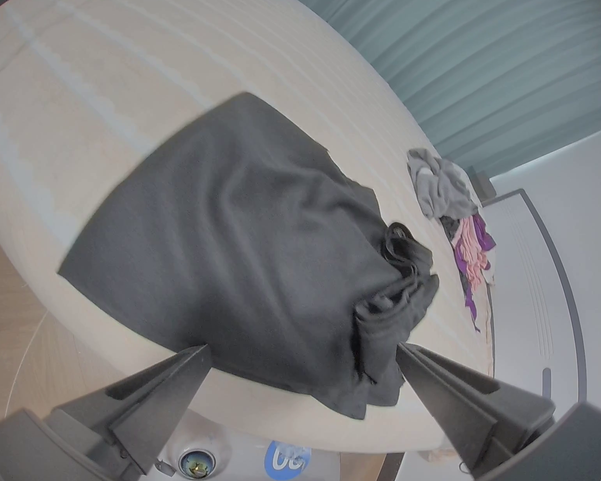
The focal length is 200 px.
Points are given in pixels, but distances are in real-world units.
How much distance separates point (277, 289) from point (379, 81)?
1115 mm

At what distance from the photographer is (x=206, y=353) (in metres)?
0.09

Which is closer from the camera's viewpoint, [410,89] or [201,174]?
[201,174]

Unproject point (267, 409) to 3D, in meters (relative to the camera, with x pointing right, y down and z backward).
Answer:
(-0.023, 0.115, -0.111)

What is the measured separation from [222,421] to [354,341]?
0.12 metres

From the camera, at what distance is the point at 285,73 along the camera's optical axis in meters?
0.26

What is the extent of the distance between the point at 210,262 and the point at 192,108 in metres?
0.14

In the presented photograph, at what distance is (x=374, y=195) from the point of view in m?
0.26

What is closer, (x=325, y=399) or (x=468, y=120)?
(x=325, y=399)

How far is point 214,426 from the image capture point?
92 mm

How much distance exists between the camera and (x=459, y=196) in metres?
0.38

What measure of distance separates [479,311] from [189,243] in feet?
3.02

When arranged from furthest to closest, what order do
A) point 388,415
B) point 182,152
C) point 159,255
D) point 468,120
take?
point 468,120 → point 388,415 → point 182,152 → point 159,255

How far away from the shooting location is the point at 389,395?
0.544ft

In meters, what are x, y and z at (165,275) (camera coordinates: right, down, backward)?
(-0.072, 0.018, -0.095)

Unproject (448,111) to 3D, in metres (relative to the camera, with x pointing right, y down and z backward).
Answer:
(1.043, -0.937, -1.090)

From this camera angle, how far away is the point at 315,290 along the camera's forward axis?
148 mm

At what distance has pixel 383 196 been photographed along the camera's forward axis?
0.30 metres

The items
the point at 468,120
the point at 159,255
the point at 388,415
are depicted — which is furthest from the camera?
the point at 468,120

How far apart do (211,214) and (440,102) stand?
1.70 meters

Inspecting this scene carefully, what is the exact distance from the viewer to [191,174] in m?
0.12

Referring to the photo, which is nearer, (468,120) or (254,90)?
(254,90)

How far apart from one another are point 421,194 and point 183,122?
17.29 inches
